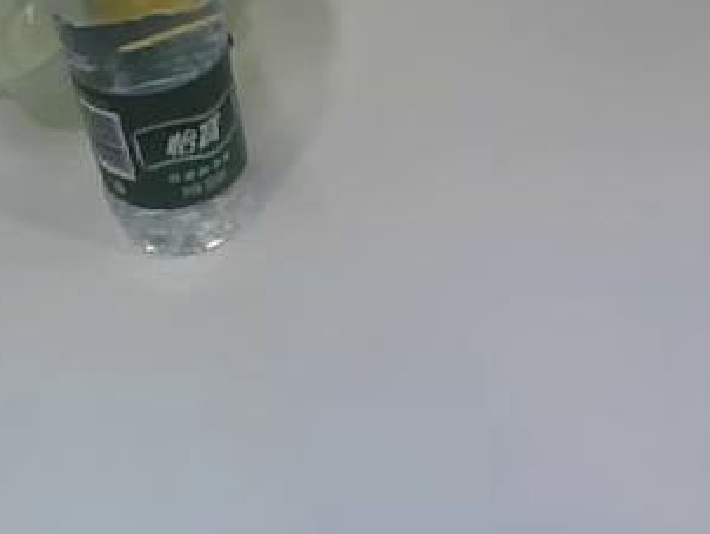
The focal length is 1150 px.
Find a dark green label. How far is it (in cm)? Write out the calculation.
Position in the image: (170, 149)
Edge pixels: (92, 151), (240, 124)
Size in the image = sqrt((240 - 92)^2 + (151 - 124)^2) = 150 px
Real size: about 5.6 cm
Depth = focal length * real size / size in the image = 1150 * 5.6 / 150 = 42.9 cm
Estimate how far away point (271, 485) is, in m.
0.40
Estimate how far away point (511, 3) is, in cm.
56.1
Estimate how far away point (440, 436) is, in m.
0.41
